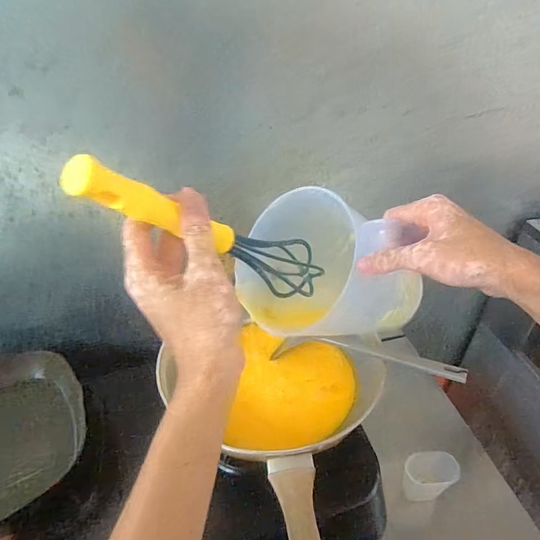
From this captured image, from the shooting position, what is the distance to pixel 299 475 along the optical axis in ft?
1.335

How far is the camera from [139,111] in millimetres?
488

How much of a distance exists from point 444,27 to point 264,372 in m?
0.533

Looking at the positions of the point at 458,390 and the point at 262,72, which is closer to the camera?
the point at 262,72

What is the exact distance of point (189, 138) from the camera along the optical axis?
514 millimetres

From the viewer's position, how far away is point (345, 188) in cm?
59.1

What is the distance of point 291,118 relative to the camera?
528 millimetres

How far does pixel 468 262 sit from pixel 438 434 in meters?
0.495

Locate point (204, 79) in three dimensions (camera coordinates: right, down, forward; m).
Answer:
(-0.070, -0.217, 0.480)

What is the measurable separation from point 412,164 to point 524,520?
1.892ft

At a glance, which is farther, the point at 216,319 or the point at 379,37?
the point at 379,37

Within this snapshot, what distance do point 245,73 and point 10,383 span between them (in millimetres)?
565

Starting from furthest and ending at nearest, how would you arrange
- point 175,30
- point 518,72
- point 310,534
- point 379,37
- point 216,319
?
point 518,72 > point 379,37 > point 175,30 > point 310,534 > point 216,319

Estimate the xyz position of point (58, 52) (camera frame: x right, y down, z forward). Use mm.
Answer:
(-207, -215, 441)

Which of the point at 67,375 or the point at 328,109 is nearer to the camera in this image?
the point at 328,109

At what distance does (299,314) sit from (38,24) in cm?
38.0

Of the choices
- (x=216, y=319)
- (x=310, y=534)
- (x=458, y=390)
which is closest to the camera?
(x=216, y=319)

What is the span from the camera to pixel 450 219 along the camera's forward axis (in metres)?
0.291

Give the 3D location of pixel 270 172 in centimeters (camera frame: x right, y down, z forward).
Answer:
(0.5, -13.3, 55.5)

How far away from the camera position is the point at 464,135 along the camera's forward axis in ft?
1.928

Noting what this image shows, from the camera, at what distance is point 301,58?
0.493 metres

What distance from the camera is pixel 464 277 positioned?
27.9cm

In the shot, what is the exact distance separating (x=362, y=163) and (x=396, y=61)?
13.3 cm
